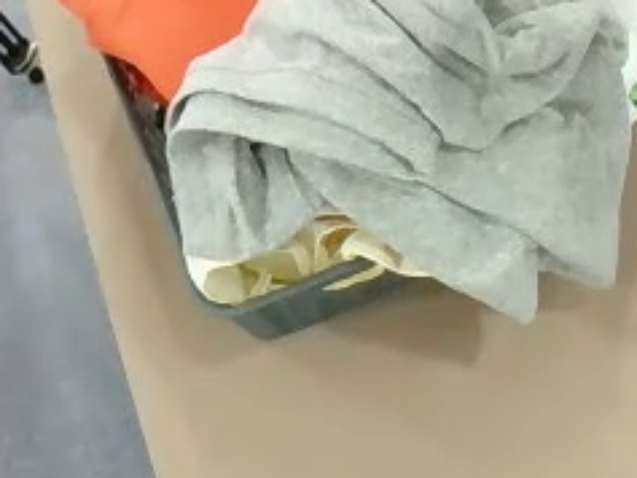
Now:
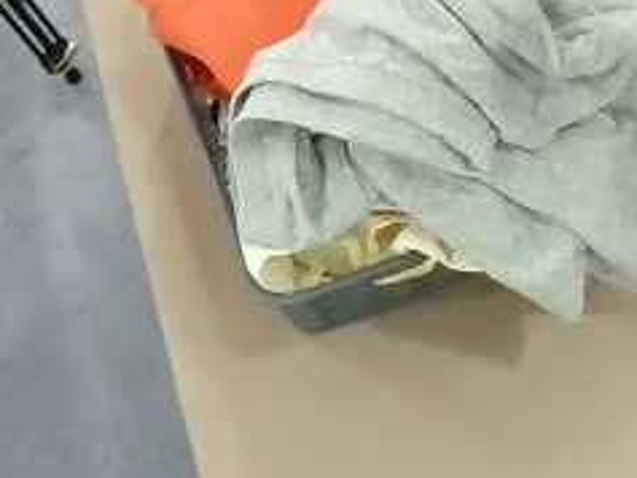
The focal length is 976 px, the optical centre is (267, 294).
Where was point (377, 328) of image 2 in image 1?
[333, 332]
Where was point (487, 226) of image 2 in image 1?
[433, 230]
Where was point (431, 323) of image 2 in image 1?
[388, 325]
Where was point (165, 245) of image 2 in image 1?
[117, 255]
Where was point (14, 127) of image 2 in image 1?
out of view
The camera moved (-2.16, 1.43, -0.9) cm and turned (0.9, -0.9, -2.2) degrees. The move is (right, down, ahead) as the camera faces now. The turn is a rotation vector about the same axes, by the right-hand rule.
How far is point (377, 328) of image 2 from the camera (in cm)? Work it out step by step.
Match in image 1: (333, 332)
Lens distortion: small
With the camera's turn undone = (333, 332) rotated by (-0.9, 0.9, 2.2) degrees = (347, 350)
Parallax in x = 347 − 377 = -30 px
Pixels from centre = 347 − 267 = 80 px
Depth = (focal length × move right − pixels from centre × move ahead) / parallax = (976 × (-2.16) − 80 × (-0.9)) / (-30) = (-2108.16 − (-72)) / (-30) = -2036.16 / (-30) = 67.9 cm
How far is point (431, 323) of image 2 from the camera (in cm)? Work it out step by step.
Match in image 1: (388, 325)
Lens distortion: small
With the camera's turn undone = (388, 325) rotated by (-0.9, 0.9, 2.2) degrees = (402, 345)
Parallax in x = 402 − 431 = -29 px
Pixels from centre = 402 − 267 = 135 px
Depth = (focal length × move right − pixels from centre × move ahead) / parallax = (976 × (-2.16) − 135 × (-0.9)) / (-29) = (-2108.16 − (-121.5)) / (-29) = -1986.66 / (-29) = 68.5 cm
